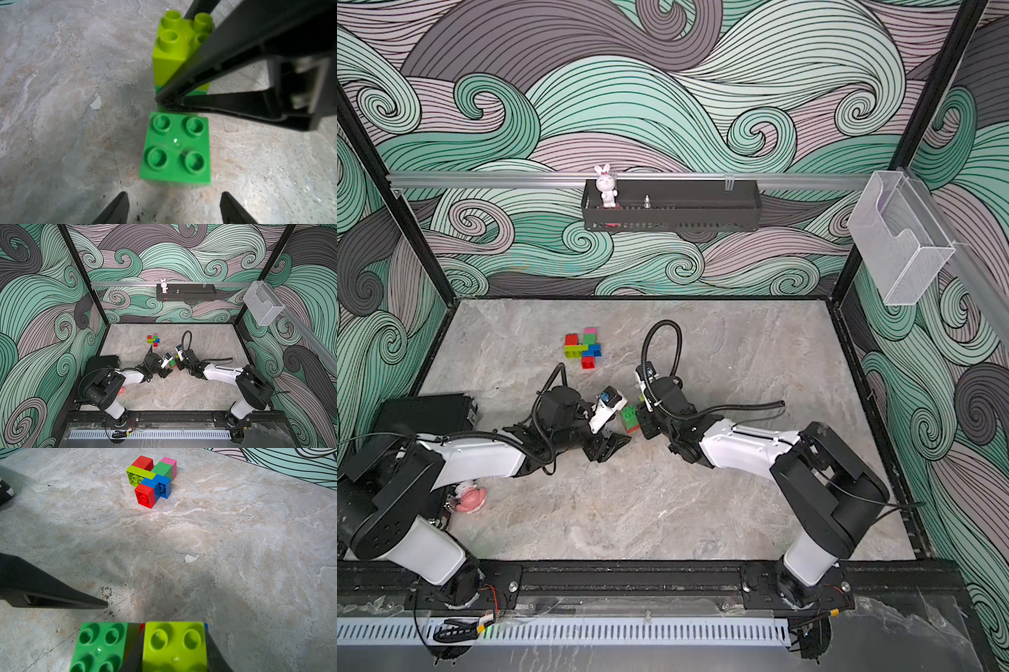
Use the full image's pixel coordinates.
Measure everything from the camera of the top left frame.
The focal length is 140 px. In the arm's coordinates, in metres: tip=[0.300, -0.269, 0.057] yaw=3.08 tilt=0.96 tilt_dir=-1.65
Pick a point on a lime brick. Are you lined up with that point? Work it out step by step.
Lime brick: at (169, 57)
Spot straight below the gripper: (173, 196)
Offset right in the picture ≈ -0.004 m
Offset up in the picture ≈ 0.051 m
Picture right, in the arm's axes = (cos(yaw), sin(yaw)) = (cos(3.08), sin(3.08)) = (-0.998, 0.062)
Picture up, in the arm's axes = (-sin(yaw), cos(yaw)) = (-0.062, -0.998)
Move = offset right × picture right + offset up × picture up = -0.004 × (-0.998, 0.062) + 0.051 × (-0.062, -0.998) = (0.001, -0.051) m
Target = tip + move = (0.300, -0.269) + (0.001, -0.051) = (0.301, -0.320) m
Length of the move = √(0.001² + (-0.051)²) = 0.051 m
Lined up (within 0.02 m)? 0.051 ≥ 0.02, so no
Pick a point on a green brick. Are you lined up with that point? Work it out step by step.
Green brick: at (175, 152)
Spot straight below the gripper: (173, 196)
Offset right in the picture ≈ -0.001 m
Offset up in the picture ≈ 0.015 m
Picture right, in the arm's axes = (cos(yaw), sin(yaw)) = (cos(3.08), sin(3.08)) = (-0.998, 0.062)
Picture up, in the arm's axes = (-sin(yaw), cos(yaw)) = (-0.062, -0.998)
Move = offset right × picture right + offset up × picture up = -0.001 × (-0.998, 0.062) + 0.015 × (-0.062, -0.998) = (0.000, -0.015) m
Target = tip + move = (0.300, -0.269) + (0.000, -0.015) = (0.300, -0.284) m
Length of the move = √(0.000² + (-0.015)²) = 0.015 m
Lined up (within 0.02 m)? 0.015 < 0.02, so yes
